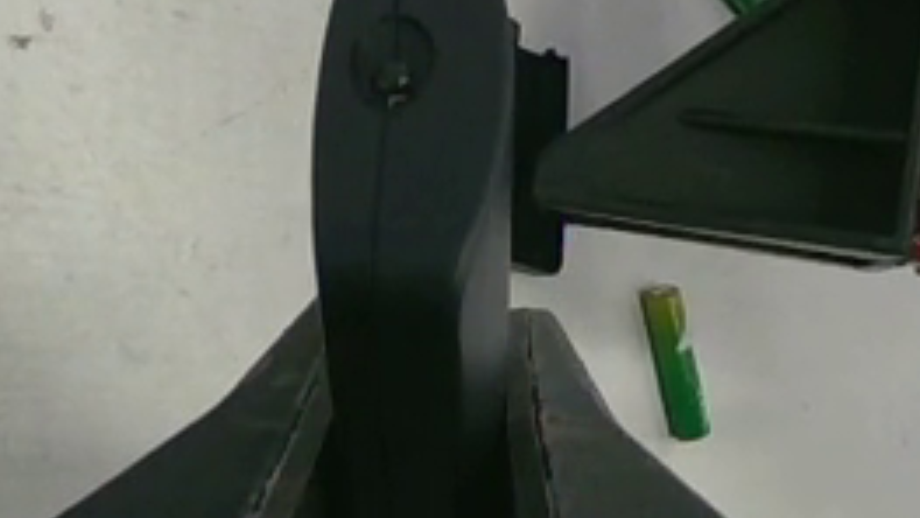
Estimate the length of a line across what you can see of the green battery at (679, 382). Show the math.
True size: about 4.4 cm
Edges: (659, 289), (691, 439)
Apparent size = sqrt((691 - 659)^2 + (439 - 289)^2) = 153 px
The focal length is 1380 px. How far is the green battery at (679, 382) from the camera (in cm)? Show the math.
Depth = focal length * true size / apparent size = 1380 * 4.4 / 153 = 39.7 cm
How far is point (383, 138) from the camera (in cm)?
9.1
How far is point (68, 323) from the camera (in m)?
0.22
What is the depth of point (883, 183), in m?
0.28
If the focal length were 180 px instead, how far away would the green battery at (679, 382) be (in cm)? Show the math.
Depth = focal length * true size / apparent size = 180 * 4.4 / 153 = 5.2 cm
